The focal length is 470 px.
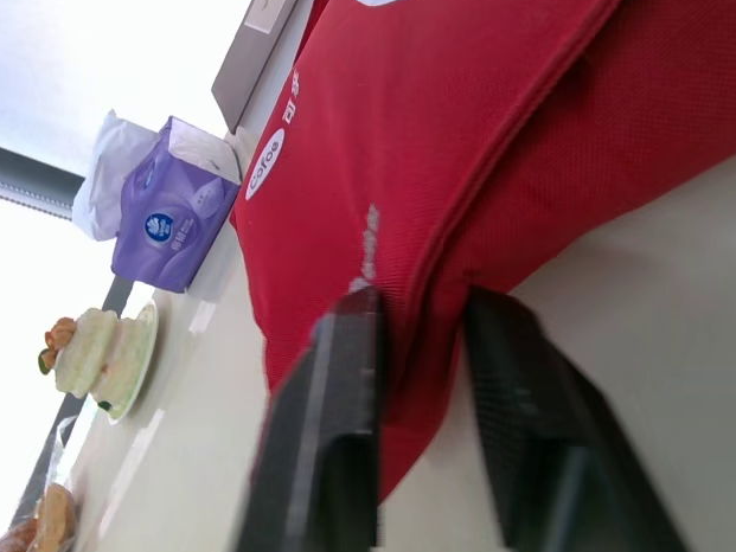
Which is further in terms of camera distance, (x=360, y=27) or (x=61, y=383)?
(x=61, y=383)

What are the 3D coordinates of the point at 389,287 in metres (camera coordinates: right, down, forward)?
(0.004, 0.002, 0.087)

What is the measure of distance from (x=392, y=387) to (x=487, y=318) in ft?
0.08

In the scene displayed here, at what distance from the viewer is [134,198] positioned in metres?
0.36

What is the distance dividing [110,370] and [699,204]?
437mm

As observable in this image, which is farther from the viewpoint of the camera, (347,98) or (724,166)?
(347,98)

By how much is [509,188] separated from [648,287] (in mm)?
36

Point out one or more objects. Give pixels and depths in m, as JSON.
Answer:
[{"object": "pouch", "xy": [462, 146], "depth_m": 0.081}]

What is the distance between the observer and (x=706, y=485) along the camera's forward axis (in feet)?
0.24

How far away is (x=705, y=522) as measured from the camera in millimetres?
73

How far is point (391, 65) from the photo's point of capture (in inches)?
4.53

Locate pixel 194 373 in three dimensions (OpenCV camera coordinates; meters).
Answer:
(-0.118, 0.066, 0.314)

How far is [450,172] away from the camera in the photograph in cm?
8.1

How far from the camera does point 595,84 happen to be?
76 mm

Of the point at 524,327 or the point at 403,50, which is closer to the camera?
the point at 524,327

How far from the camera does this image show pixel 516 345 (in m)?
0.07

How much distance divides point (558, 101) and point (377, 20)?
0.244 ft

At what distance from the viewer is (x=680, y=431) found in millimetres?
80
